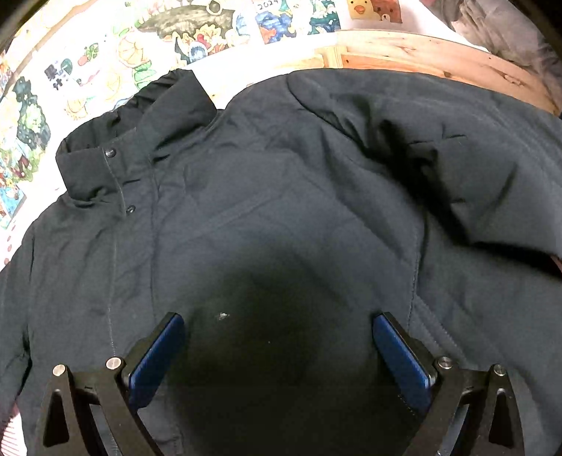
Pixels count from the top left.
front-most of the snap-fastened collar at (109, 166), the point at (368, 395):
the point at (368, 395)
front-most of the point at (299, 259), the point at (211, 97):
the point at (299, 259)
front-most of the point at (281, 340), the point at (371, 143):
the point at (281, 340)
